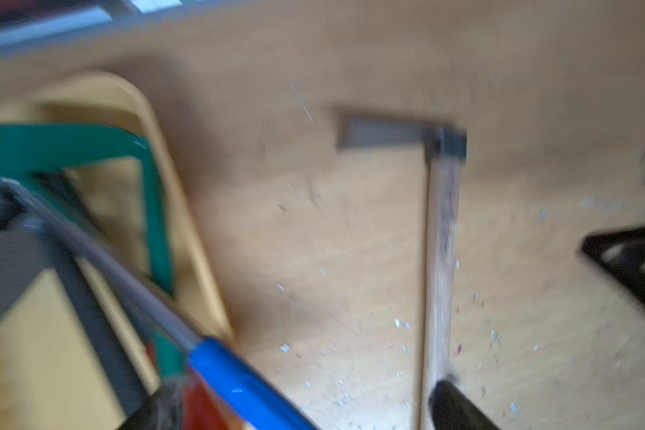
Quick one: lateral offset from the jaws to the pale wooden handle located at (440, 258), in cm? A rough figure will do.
Just about 15 centimetres right.
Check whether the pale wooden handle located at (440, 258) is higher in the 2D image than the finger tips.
Yes.
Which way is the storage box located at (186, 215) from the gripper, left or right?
The storage box located at (186, 215)? left.
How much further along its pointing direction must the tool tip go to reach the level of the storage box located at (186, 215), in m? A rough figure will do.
0.16 metres more.
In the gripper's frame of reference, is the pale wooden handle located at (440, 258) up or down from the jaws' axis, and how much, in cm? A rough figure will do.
Move 8 centimetres down.
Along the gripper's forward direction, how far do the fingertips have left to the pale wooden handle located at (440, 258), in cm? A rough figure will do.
Something like 20 centimetres.
